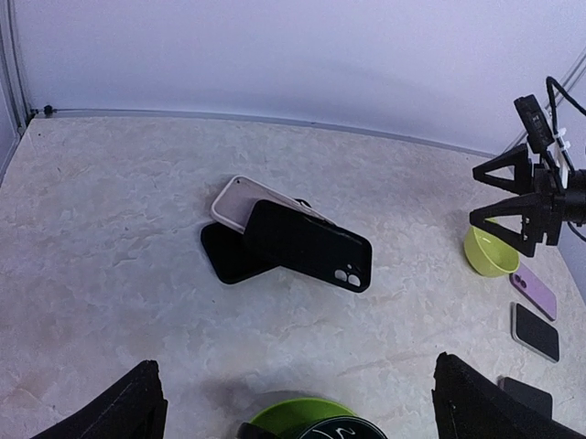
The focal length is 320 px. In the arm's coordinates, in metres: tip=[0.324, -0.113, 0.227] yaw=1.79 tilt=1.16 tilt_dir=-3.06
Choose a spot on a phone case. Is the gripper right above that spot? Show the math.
Phone case: pixel (298, 241)
Where the gripper would land: (226, 418)
Gap right in the picture ≈ 0.059 m
Gap up in the picture ≈ 0.189 m
Picture right, in the arm's axes = (cos(yaw), sin(yaw)) = (cos(1.79), sin(1.79)) = (-0.217, 0.976)
Picture up, in the arm's axes = (-sin(yaw), cos(yaw)) = (-0.976, -0.217)
Move = gap right × picture right + gap up × picture up = 0.059 × (-0.217, 0.976) + 0.189 × (-0.976, -0.217) = (-0.197, 0.017) m
Goal = tip + move = (0.324, -0.113) + (-0.197, 0.017) = (0.127, -0.096) m
Length of the move = √((-0.197)² + 0.017²) = 0.198 m
Lined up (within 0.02 m)? 0.198 ≥ 0.02, so no
